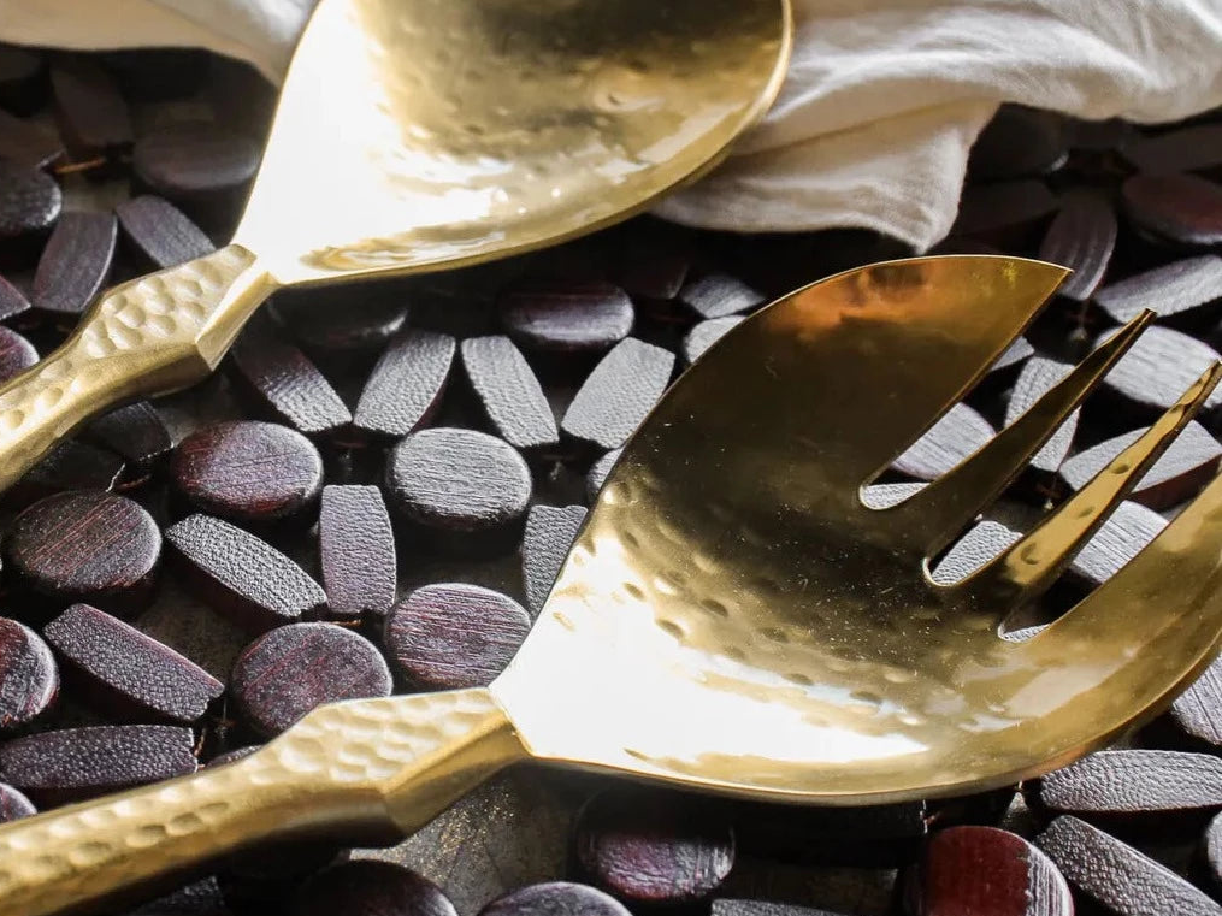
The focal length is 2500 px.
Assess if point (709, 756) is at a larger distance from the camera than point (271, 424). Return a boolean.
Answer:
false
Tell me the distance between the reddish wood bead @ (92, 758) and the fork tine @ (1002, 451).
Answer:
12.4 cm
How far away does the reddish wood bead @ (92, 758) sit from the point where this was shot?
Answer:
30.7 cm
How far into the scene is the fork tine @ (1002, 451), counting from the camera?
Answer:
33.0 cm
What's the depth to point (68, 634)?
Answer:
32.0 cm
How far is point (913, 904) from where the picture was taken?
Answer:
30.3 cm
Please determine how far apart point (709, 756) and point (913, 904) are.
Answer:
3.0 cm
